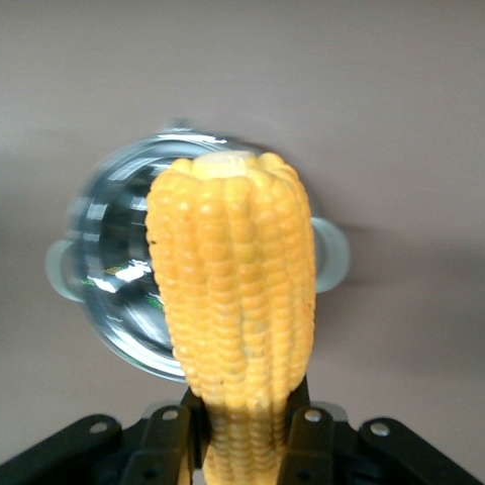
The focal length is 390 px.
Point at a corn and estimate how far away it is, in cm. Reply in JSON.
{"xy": [230, 231], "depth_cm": 10.3}
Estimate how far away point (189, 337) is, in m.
0.12
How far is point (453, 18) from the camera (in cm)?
40.2
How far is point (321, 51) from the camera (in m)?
0.44
